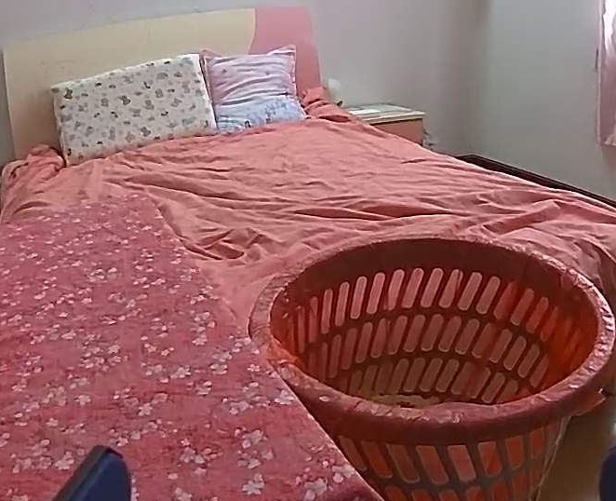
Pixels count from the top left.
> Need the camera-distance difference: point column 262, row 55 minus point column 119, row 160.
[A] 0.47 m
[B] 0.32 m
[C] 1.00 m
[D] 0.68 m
A
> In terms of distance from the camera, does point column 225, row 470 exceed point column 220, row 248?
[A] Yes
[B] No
B
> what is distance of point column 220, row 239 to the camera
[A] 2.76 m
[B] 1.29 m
B
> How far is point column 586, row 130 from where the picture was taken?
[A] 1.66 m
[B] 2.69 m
B
